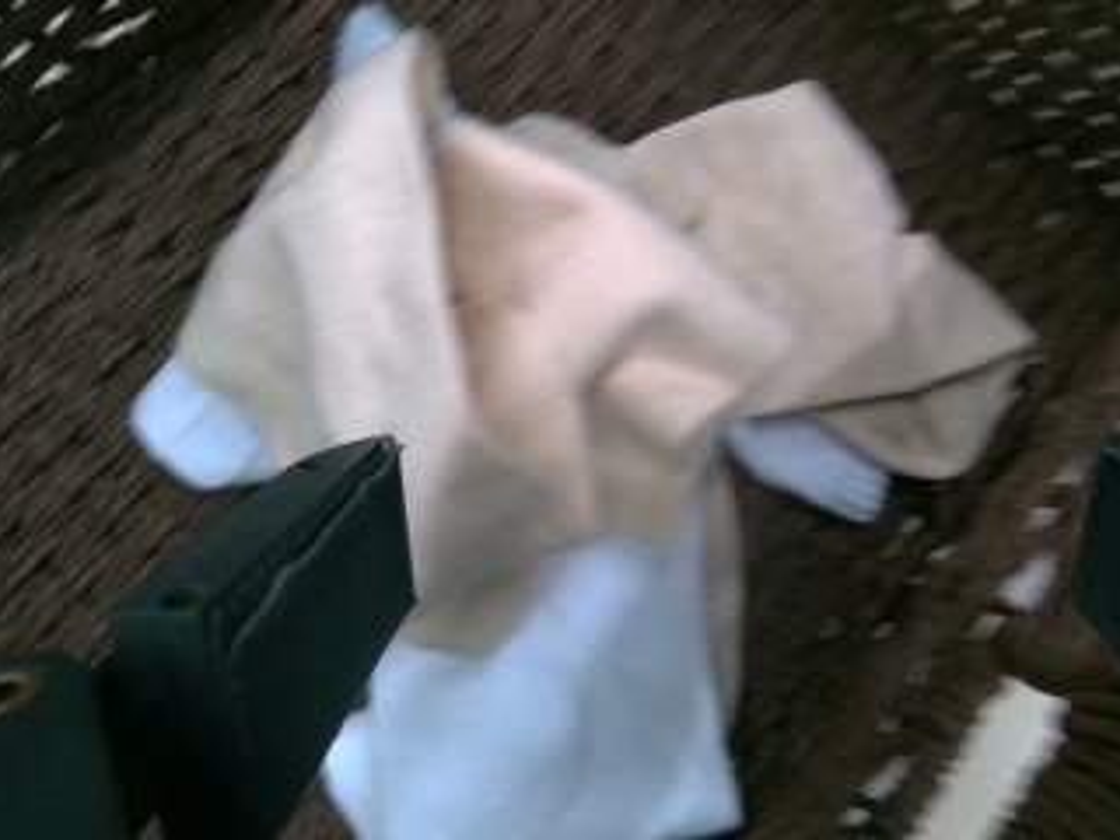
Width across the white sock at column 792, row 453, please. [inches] It measures about 0.7in.
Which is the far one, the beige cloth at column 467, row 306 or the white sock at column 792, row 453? Probably the white sock.
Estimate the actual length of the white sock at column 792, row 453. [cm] 4.5cm or so.
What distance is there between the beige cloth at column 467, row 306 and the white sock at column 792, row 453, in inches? Around 3.7in.
